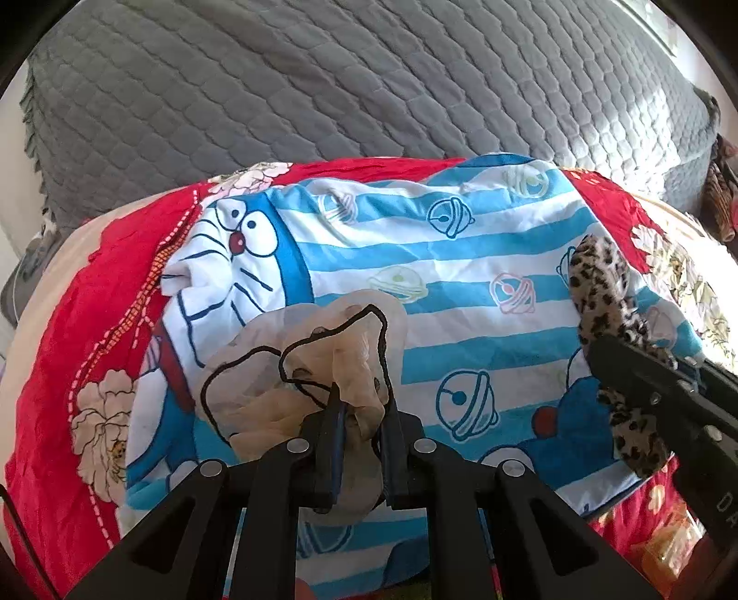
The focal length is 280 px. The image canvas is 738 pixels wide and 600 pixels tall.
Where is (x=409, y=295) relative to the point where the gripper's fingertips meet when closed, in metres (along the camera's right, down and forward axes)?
(0.029, -0.048, 0.050)

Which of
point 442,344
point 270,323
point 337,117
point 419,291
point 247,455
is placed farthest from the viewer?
point 337,117

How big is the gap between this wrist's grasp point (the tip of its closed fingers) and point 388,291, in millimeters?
75

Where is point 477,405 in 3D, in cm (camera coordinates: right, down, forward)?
(5.9, 4.6, 13.5)

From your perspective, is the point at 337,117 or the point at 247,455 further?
the point at 337,117

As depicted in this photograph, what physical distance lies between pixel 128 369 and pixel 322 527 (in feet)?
0.532

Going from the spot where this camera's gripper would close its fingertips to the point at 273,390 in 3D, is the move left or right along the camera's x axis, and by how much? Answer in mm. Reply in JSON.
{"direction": "left", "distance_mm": 35}

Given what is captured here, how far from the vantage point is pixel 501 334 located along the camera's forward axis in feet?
0.520

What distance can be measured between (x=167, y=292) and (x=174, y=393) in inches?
2.78

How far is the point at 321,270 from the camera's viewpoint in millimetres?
199

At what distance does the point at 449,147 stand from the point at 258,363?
43.0 cm

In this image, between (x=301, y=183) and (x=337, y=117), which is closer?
(x=301, y=183)

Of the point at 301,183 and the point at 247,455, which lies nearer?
the point at 247,455

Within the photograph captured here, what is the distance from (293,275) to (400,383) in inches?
4.16

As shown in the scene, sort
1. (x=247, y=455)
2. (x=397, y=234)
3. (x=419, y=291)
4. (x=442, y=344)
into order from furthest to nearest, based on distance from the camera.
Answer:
(x=397, y=234), (x=419, y=291), (x=442, y=344), (x=247, y=455)

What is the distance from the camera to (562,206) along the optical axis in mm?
179

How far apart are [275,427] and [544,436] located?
0.132m

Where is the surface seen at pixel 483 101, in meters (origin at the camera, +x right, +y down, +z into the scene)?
(0.186, -0.337, 0.325)

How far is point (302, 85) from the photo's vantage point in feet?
0.957

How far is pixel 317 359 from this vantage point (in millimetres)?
104

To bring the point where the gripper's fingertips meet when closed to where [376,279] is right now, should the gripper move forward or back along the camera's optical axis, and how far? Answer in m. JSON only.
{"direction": "forward", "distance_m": 0.061}

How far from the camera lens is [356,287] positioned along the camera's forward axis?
188 mm

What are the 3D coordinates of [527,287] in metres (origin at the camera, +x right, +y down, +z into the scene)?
(0.117, -0.021, 0.180)

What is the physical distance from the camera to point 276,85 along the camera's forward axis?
0.938ft

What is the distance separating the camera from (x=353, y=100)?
12.51 inches

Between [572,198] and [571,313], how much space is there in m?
0.100

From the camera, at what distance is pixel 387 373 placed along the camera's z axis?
4.10 inches
